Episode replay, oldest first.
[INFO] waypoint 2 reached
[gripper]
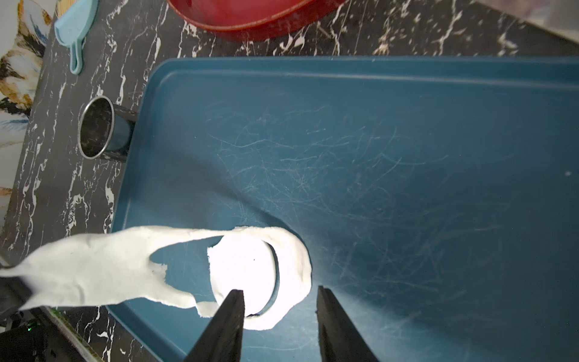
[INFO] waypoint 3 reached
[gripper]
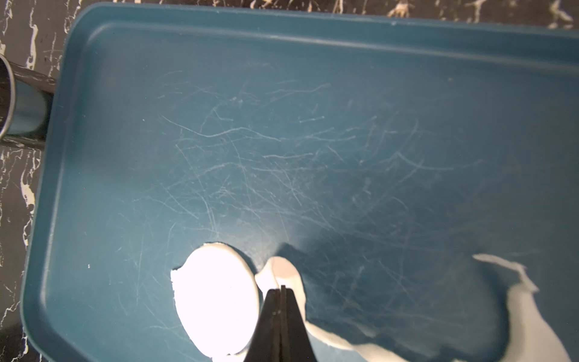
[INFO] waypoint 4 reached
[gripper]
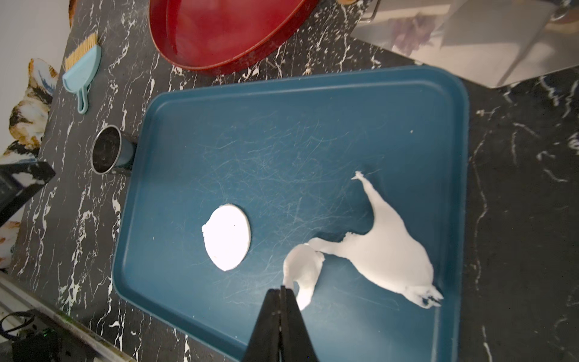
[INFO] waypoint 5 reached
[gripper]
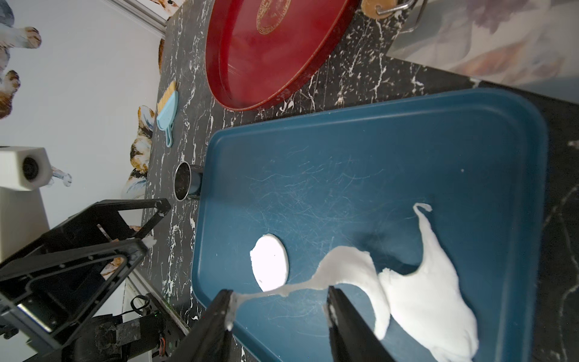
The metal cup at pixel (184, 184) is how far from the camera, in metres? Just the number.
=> 0.393
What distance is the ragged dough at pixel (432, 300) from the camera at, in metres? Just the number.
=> 0.144
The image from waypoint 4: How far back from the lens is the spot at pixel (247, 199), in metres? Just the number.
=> 0.225
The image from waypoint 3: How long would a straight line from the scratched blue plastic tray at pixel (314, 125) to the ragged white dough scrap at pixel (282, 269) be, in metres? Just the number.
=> 0.082
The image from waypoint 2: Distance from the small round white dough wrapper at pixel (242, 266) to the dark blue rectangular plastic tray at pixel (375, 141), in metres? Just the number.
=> 0.137
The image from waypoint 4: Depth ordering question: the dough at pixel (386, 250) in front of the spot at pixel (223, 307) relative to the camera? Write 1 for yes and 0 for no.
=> 1
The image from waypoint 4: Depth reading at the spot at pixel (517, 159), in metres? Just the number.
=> 0.150
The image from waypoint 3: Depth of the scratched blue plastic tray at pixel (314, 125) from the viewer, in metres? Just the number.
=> 0.120
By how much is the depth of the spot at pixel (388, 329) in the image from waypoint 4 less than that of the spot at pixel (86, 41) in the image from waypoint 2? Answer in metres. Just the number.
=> 0.177
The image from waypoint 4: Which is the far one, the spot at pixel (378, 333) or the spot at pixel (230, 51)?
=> spot at pixel (230, 51)
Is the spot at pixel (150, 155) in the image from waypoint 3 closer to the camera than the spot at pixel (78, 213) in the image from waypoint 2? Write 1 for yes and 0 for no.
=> 1
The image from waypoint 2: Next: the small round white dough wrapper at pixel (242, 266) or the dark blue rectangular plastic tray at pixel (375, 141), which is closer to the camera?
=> dark blue rectangular plastic tray
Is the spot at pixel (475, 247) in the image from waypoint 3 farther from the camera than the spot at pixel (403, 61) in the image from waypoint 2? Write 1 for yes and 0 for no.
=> 0
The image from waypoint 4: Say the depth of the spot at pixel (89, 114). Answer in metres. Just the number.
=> 0.399
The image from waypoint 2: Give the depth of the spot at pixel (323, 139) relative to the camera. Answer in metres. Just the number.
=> 0.156
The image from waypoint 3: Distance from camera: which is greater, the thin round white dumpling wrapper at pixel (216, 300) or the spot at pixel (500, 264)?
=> thin round white dumpling wrapper at pixel (216, 300)
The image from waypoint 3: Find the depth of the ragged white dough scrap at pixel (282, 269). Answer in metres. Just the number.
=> 0.121
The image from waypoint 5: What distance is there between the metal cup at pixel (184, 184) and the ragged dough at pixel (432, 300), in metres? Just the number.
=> 0.392
